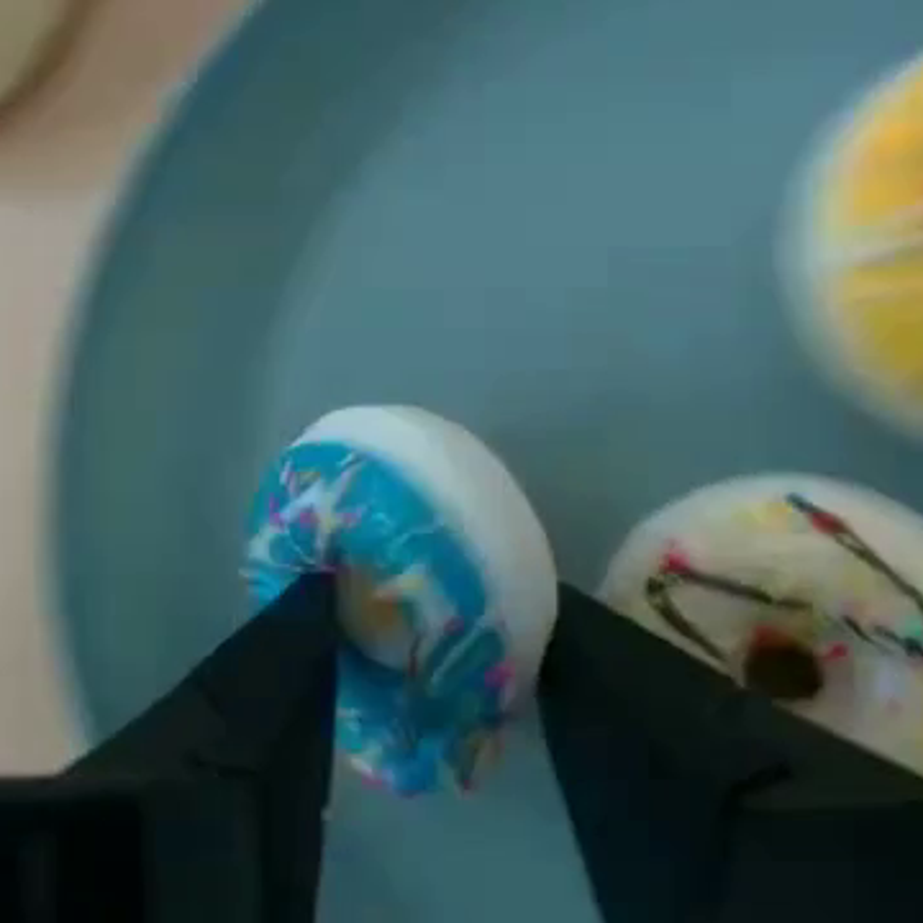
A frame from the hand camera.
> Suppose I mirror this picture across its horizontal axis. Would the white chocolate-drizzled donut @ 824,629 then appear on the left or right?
right
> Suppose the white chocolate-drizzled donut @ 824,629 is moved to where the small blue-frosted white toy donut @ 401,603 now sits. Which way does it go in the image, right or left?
left
